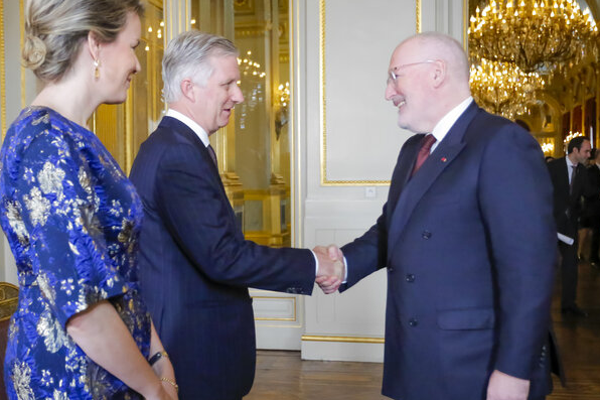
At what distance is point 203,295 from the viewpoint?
75.9 inches

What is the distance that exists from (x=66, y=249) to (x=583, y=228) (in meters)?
11.1

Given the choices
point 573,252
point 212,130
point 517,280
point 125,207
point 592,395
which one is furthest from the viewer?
point 573,252

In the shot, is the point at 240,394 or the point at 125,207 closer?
the point at 125,207

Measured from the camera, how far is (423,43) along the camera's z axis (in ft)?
6.21

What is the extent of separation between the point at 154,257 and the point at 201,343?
10.4 inches

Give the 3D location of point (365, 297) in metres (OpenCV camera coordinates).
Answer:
(0.48, 0.71, 5.22)

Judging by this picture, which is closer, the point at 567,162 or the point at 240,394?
the point at 240,394

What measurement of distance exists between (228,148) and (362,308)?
169 centimetres

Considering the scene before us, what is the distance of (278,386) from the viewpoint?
4.60 meters

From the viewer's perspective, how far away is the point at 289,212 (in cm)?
556

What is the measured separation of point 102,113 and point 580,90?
2052 cm

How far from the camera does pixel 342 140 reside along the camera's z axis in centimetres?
527

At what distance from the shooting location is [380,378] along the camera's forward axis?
15.6 ft

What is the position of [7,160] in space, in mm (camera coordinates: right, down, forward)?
(-547, -73, 1327)

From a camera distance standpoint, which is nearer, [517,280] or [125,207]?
[125,207]

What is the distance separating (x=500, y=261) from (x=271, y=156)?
4093 millimetres

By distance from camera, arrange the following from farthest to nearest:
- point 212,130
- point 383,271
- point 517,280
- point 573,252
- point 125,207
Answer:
1. point 573,252
2. point 383,271
3. point 212,130
4. point 517,280
5. point 125,207

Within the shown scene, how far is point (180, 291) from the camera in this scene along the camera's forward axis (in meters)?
1.92

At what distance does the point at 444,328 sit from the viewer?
1.82m

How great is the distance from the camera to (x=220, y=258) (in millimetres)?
1856

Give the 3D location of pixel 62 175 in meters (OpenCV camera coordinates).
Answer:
(-0.43, -0.04, 1.28)

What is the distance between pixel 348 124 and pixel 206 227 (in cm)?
352
